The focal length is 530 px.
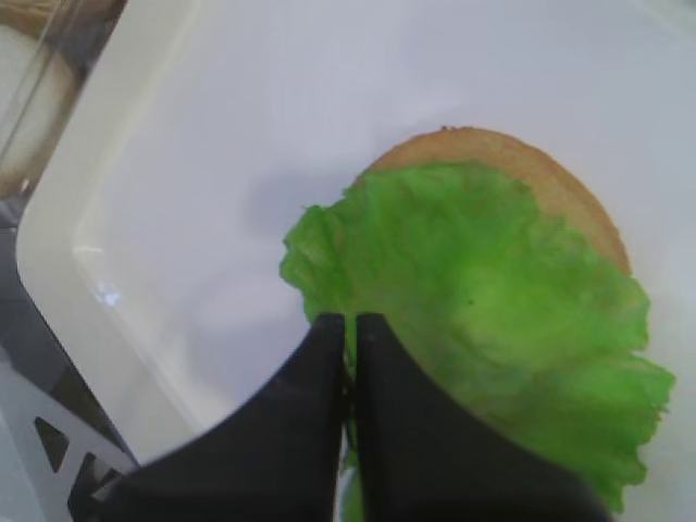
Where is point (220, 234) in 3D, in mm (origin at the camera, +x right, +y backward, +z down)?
(-57, -231, -4)

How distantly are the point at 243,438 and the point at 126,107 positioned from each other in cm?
23.0

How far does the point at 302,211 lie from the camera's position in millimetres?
210

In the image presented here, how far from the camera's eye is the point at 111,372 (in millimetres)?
241

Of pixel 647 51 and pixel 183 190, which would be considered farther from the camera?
pixel 183 190

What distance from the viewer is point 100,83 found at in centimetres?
24.4

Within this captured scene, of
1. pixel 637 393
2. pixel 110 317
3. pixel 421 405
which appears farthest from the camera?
pixel 110 317

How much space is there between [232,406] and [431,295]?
0.364ft

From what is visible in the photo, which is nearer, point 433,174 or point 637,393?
point 637,393

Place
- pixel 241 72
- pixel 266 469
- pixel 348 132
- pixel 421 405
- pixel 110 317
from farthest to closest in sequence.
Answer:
pixel 110 317
pixel 241 72
pixel 348 132
pixel 421 405
pixel 266 469

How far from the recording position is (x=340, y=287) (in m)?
0.170

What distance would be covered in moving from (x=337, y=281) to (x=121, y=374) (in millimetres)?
131

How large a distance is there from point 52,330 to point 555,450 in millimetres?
219

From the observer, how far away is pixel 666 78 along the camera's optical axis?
152 mm

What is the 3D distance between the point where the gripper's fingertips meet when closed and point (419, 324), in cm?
4.4

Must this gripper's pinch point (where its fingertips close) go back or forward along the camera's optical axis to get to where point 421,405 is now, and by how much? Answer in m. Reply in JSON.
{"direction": "back", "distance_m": 0.044}

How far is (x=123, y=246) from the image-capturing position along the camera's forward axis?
263 millimetres

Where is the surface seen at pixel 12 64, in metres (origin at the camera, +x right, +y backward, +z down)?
(-0.154, -0.244, -0.082)

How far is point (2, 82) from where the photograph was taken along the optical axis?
24.5cm

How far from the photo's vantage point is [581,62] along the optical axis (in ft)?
0.534

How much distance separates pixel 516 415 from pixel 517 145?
7.6cm

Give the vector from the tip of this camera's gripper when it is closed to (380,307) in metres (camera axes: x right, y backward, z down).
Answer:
(0.009, -0.043, -0.006)

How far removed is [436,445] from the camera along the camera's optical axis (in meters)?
0.066

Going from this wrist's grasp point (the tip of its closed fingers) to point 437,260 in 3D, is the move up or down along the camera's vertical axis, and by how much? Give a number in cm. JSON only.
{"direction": "up", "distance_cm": 2.0}

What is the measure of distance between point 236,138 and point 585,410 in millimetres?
168

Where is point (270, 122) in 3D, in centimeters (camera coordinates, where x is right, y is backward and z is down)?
(-3.4, -22.1, -5.1)

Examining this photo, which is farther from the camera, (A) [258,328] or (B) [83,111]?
(B) [83,111]
